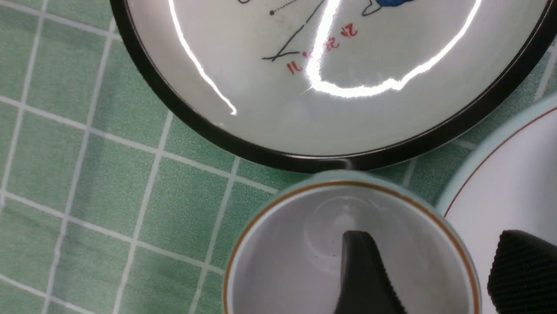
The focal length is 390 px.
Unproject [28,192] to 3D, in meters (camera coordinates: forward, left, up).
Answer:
(0.205, 0.130, -0.016)

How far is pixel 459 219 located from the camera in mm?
153

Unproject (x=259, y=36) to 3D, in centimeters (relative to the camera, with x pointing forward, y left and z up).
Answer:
(17.5, 0.9, 5.6)

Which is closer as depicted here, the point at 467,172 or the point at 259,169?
the point at 467,172

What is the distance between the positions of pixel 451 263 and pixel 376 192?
28 millimetres

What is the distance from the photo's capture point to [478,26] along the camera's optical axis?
0.157m

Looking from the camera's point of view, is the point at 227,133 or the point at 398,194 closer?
the point at 398,194

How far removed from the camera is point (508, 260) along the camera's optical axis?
0.337 ft

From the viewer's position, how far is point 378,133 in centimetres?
15.9

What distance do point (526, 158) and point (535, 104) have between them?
0.020m

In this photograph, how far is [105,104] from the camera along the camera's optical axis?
0.194 metres

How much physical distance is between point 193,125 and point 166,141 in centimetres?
3.2

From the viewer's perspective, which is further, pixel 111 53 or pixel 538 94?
pixel 111 53

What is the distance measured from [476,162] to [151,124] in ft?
0.473

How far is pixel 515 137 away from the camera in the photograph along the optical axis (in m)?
0.147

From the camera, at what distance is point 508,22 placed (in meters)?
0.151

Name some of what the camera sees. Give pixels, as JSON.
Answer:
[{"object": "cup", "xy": [282, 262]}]

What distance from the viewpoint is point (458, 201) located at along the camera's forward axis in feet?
0.500
